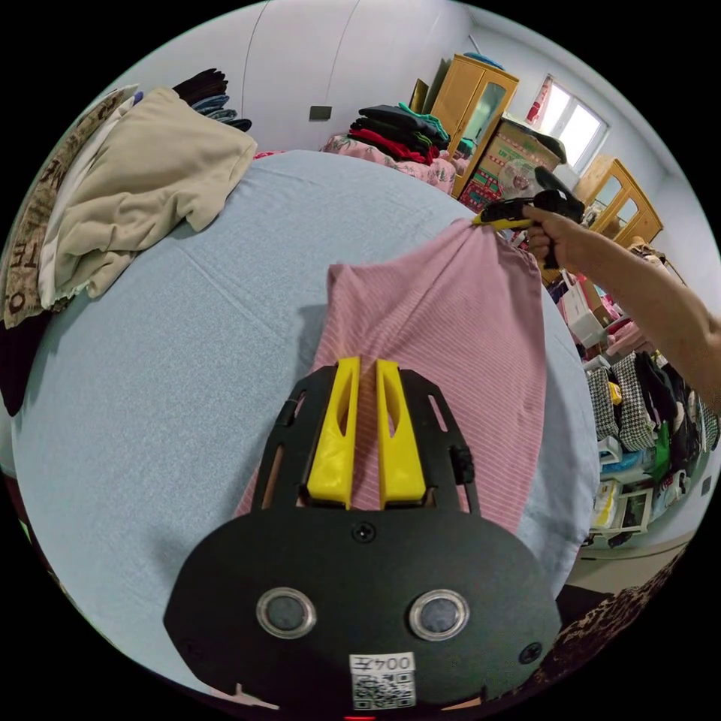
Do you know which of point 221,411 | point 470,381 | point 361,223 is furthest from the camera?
point 361,223

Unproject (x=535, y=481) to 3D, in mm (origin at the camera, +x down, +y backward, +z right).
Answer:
(139, -185, 211)

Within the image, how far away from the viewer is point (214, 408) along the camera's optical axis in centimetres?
15.8

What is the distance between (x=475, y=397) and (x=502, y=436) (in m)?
0.054

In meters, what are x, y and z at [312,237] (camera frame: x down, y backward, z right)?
(-0.186, -0.270, -0.072)

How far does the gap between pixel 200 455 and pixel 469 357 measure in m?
0.284

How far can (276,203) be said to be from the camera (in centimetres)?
29.7

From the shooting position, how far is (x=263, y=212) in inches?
11.06

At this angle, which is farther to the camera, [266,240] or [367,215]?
[367,215]

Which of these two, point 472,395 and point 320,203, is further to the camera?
point 320,203

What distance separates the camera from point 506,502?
16.8cm

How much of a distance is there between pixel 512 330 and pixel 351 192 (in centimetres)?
40.6

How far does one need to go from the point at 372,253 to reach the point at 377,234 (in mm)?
56

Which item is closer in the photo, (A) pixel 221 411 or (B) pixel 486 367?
(A) pixel 221 411

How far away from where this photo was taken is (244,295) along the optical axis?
20.9 centimetres

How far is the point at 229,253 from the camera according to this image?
0.231 meters

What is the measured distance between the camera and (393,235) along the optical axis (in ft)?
1.017

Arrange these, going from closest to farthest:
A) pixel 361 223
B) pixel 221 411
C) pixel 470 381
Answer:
pixel 221 411
pixel 470 381
pixel 361 223

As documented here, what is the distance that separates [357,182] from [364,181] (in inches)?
1.09

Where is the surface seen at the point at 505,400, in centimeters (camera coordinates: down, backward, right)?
(3.8, -20.9, 16.3)

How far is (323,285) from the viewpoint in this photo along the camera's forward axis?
0.773 ft

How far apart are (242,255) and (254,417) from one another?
21.4 centimetres

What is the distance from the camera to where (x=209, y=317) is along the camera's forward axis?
190 millimetres
